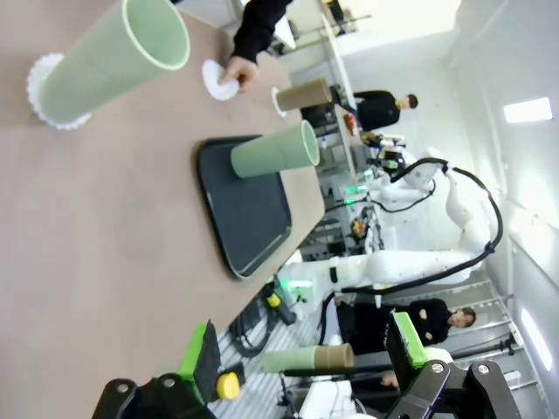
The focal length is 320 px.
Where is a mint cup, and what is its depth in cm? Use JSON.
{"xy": [292, 147], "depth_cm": 56.0}
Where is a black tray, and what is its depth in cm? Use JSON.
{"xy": [247, 209], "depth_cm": 64.4}
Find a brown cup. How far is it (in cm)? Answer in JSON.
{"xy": [311, 93], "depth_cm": 88.6}
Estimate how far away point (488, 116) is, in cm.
340.5
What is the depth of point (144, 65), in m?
0.22
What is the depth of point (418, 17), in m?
3.23
